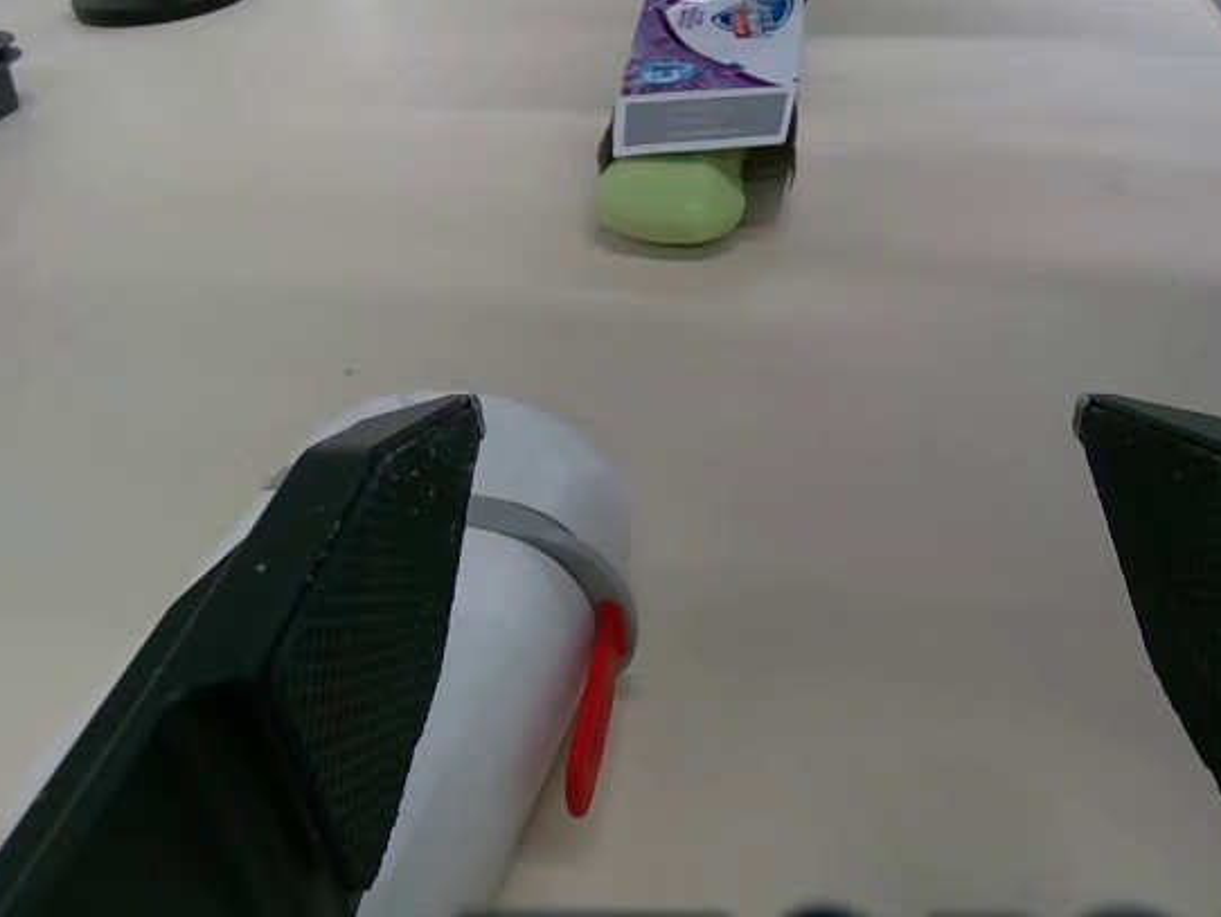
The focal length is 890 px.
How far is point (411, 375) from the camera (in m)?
0.242
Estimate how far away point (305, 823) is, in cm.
6.2
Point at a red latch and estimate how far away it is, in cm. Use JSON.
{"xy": [609, 629], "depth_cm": 14.8}
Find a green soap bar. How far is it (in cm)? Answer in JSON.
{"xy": [654, 197], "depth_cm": 28.1}
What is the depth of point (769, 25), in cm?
30.9
